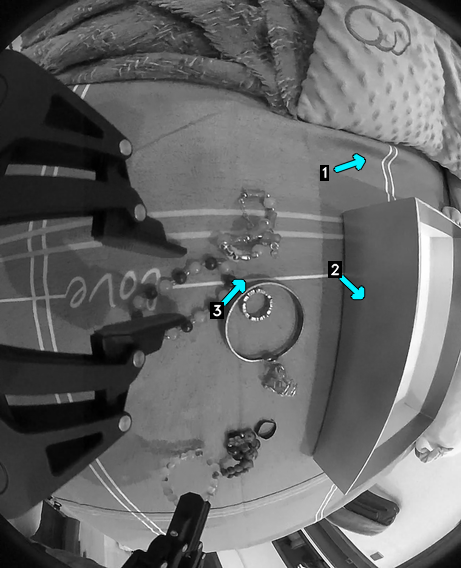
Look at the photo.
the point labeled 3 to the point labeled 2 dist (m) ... 0.092
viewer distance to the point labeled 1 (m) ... 0.162
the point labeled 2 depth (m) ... 0.146
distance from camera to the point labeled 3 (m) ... 0.142
